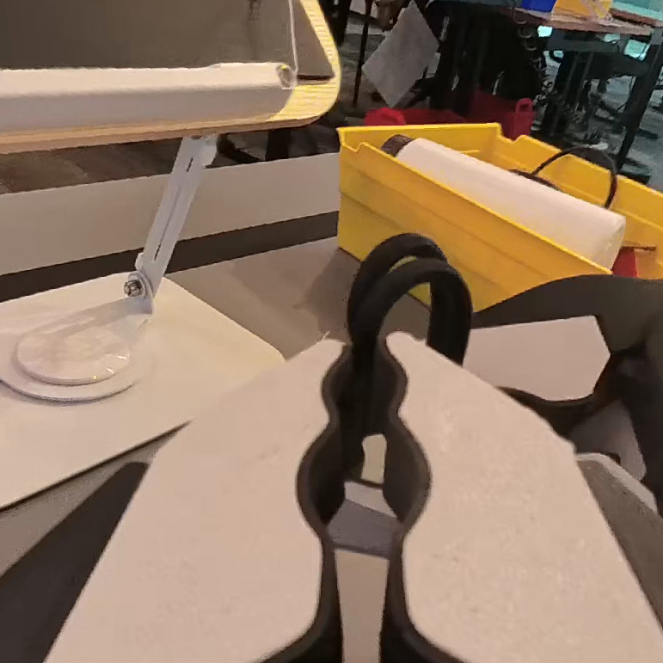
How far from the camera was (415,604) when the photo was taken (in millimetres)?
71

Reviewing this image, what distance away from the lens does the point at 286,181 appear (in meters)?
0.78

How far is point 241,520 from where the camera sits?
8.3 cm

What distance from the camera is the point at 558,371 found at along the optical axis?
18.1 cm

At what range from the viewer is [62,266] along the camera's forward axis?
534 mm

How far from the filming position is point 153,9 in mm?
352

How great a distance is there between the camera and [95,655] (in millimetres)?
67

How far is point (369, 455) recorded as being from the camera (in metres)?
0.36
